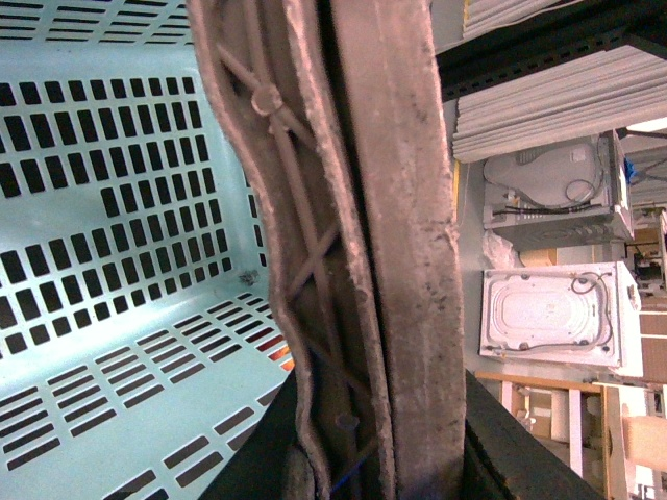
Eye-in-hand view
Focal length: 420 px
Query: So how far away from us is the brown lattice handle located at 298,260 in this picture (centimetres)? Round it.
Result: 8 centimetres, roughly.
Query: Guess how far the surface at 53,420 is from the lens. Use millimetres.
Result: Roughly 248 millimetres.
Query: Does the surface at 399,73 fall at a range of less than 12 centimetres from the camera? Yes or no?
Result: yes
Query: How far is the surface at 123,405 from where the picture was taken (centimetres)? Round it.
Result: Maybe 25 centimetres.
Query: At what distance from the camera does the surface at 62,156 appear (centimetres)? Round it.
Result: Its depth is about 28 centimetres.
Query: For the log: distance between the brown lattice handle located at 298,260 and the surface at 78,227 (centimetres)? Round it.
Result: That's roughly 28 centimetres.
